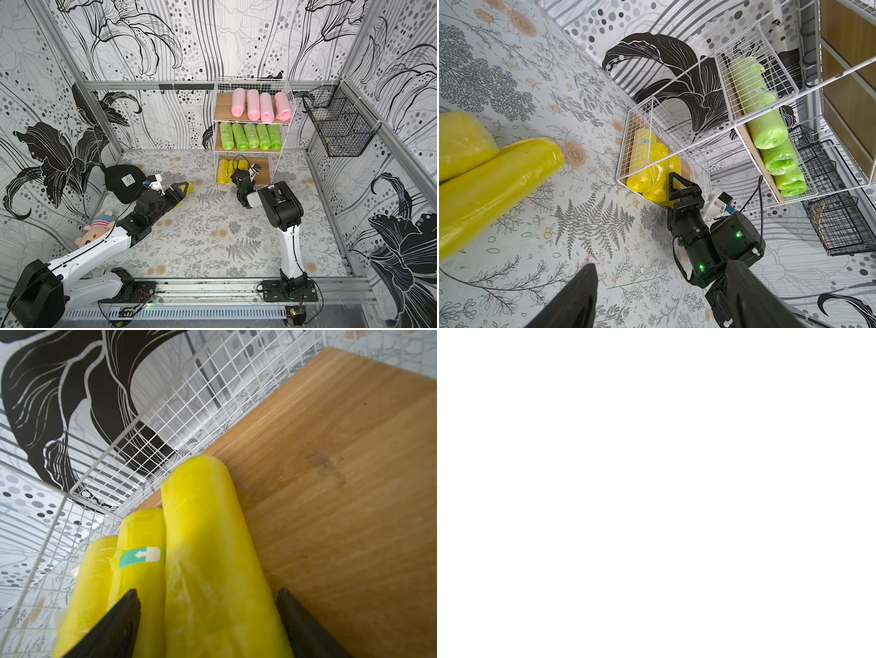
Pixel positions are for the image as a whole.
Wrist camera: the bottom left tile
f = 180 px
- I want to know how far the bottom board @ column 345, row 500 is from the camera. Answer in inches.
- The depth is 4.1 inches.
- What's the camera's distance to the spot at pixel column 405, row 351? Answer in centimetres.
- That's 13.9 centimetres.
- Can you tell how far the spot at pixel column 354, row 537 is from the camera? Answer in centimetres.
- 9.6 centimetres.
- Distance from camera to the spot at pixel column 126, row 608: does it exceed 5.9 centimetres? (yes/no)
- yes
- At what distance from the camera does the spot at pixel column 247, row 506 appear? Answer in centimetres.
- Approximately 13.8 centimetres.
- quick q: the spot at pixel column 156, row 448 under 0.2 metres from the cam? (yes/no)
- no
